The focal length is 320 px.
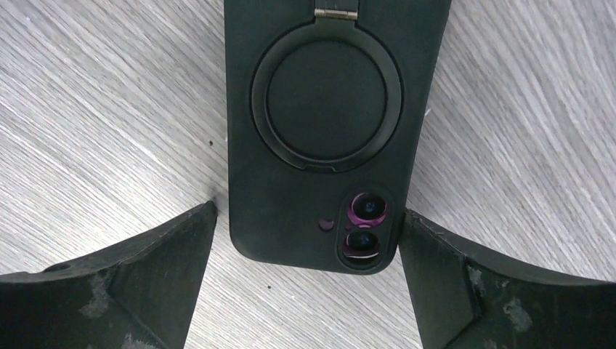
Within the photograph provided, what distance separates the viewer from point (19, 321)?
0.174ft

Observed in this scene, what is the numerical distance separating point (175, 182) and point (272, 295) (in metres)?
0.08

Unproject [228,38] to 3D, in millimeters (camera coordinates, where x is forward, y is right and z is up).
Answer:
(106, -28, 47)

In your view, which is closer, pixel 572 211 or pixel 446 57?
pixel 446 57

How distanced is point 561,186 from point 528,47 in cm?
6.8

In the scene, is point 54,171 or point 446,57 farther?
point 54,171

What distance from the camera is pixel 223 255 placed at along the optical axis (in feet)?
0.54

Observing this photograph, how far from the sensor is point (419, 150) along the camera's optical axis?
0.448ft

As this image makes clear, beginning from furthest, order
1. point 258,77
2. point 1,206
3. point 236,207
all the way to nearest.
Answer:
point 1,206 → point 236,207 → point 258,77

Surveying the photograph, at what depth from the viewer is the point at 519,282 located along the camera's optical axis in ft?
0.20

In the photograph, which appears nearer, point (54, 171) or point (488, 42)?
point (488, 42)

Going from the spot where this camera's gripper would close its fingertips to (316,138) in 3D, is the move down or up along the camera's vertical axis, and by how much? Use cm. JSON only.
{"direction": "up", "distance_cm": 3.1}

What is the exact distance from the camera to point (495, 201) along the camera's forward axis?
0.15m

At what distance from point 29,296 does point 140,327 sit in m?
0.04

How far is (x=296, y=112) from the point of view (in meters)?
0.12

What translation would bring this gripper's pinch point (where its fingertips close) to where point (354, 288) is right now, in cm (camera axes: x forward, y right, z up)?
(2.4, 2.8, -4.5)

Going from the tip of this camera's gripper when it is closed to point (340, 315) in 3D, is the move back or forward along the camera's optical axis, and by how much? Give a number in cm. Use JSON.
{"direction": "forward", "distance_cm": 3.3}

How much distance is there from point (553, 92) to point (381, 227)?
3.43 inches

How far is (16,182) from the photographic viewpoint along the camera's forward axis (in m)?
0.15

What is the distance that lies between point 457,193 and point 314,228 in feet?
0.23

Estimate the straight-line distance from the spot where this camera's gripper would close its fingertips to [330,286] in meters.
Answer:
0.05

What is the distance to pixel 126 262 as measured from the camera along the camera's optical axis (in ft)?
0.26

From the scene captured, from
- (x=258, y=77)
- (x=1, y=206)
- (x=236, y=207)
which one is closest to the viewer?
(x=258, y=77)

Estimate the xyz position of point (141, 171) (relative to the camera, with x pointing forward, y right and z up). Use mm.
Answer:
(144, -78, 2)

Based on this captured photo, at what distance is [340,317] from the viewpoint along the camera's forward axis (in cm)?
18.4

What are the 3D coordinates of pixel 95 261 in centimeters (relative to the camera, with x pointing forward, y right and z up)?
(7.9, -5.4, -2.2)
